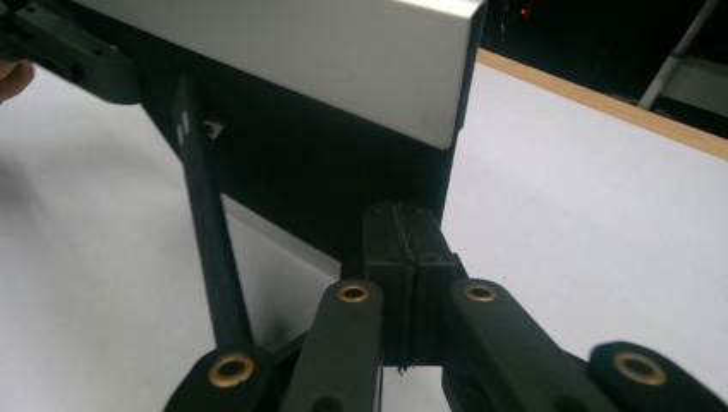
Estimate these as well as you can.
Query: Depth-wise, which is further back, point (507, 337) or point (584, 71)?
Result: point (584, 71)
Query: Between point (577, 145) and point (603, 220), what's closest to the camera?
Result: point (603, 220)
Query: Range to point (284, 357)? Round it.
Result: Roughly 0.07 meters from the viewpoint.
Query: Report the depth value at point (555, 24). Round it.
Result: Around 1.67 meters.
